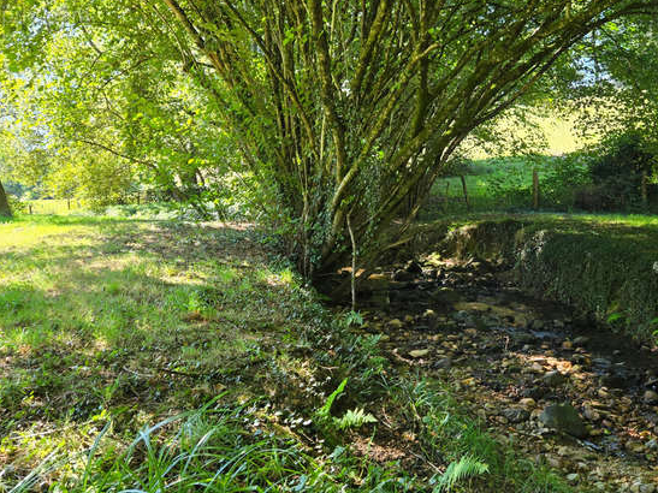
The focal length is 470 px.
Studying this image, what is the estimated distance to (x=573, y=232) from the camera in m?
8.49

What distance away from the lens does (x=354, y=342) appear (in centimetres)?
521

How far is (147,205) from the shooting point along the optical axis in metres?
21.9

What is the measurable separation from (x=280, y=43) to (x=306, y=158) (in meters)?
1.66

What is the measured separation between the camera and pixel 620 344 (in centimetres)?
602

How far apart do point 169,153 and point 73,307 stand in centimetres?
310

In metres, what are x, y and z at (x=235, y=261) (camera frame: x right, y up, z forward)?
(-1.52, -0.25, 7.89)

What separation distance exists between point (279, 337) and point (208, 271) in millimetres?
2752

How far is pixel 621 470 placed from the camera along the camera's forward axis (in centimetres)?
343

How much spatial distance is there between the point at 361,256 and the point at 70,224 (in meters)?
9.70

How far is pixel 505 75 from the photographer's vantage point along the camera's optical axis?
561 centimetres

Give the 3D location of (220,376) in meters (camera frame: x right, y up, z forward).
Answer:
(-0.77, -0.94, 3.48)

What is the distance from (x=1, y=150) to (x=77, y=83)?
15.1m

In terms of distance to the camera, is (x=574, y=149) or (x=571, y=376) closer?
(x=571, y=376)

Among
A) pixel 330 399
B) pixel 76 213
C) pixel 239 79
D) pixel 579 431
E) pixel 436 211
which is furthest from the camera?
pixel 76 213

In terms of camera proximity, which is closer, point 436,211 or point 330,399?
point 330,399

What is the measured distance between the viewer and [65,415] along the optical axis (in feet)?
9.30

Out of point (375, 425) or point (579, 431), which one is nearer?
point (375, 425)

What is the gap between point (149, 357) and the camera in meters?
3.69

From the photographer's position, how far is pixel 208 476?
2.26 m

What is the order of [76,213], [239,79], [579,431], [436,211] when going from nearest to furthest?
1. [579,431]
2. [239,79]
3. [436,211]
4. [76,213]

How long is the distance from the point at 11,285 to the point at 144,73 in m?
6.70

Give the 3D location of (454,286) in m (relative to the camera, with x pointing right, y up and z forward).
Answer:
(2.53, -0.81, 9.40)
